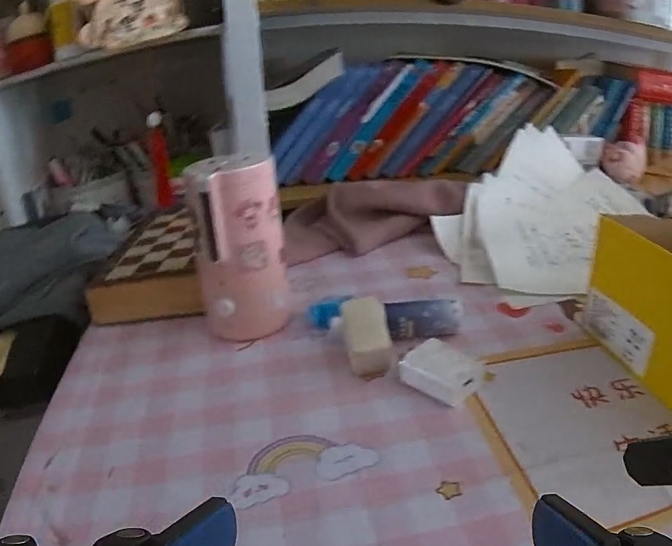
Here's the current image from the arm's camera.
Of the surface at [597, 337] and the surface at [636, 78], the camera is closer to the surface at [597, 337].
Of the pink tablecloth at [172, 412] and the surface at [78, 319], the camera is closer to the pink tablecloth at [172, 412].
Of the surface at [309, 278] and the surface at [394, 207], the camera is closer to the surface at [309, 278].
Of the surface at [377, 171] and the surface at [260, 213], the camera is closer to the surface at [260, 213].
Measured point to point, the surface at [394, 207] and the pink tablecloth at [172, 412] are 42.0 cm apart.
